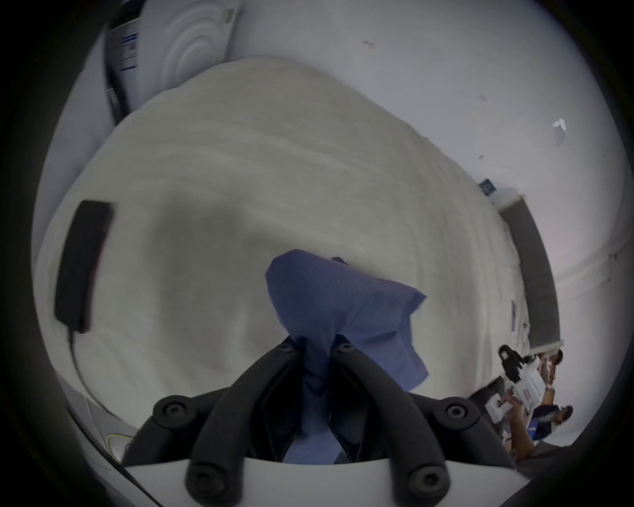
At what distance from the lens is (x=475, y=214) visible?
62.5cm

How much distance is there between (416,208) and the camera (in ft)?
1.192

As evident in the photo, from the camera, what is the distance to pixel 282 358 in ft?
0.257

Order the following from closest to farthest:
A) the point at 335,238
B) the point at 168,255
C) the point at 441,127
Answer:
the point at 168,255
the point at 335,238
the point at 441,127

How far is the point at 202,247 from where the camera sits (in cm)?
16.7

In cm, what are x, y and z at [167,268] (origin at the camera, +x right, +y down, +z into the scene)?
(-14.5, 1.4, 14.4)

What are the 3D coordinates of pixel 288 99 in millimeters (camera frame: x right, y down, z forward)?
(-66, -354, 329)

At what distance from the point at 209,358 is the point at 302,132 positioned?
0.362 m

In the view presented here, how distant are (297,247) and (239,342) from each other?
120mm

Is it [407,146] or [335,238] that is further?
[407,146]

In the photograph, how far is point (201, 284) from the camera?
156 mm

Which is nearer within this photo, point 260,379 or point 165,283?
point 260,379

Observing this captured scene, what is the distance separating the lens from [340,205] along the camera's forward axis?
26.5 centimetres

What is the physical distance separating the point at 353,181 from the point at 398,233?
117 millimetres

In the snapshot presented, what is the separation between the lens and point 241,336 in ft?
0.513

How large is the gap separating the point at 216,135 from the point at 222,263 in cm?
19.7

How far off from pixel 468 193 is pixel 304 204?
93.6cm

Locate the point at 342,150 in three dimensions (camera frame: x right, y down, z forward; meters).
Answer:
(0.048, -0.199, 0.323)

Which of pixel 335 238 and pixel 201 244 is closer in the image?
pixel 201 244

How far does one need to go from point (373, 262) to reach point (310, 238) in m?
0.097

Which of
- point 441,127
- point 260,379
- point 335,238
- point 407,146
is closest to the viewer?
point 260,379

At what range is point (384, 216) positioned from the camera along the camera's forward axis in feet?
0.990

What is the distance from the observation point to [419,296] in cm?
27.1
